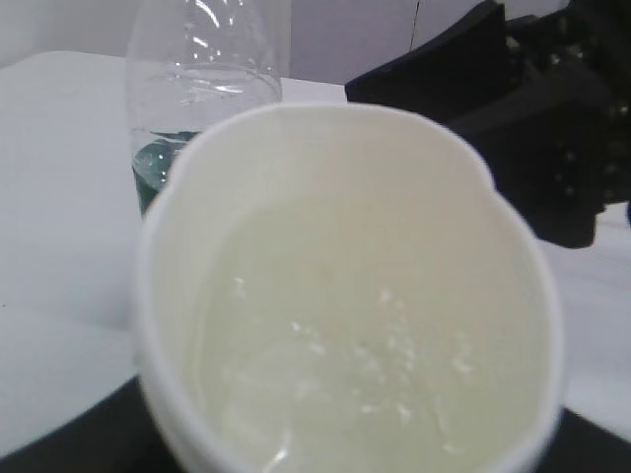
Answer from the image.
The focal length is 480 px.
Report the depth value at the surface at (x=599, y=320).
246 millimeters
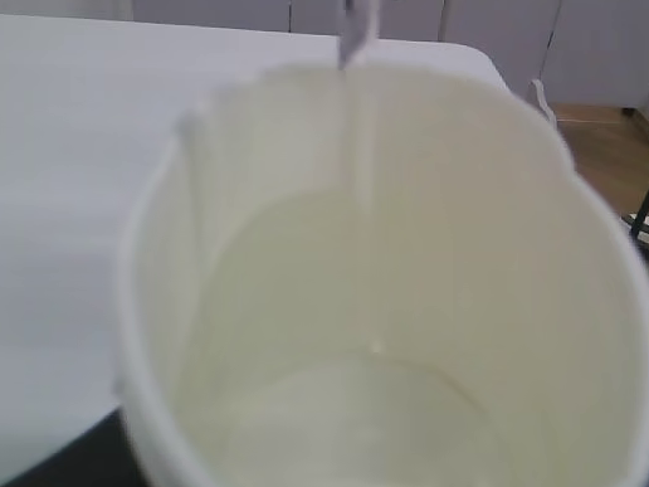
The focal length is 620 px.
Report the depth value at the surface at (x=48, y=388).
207 millimeters
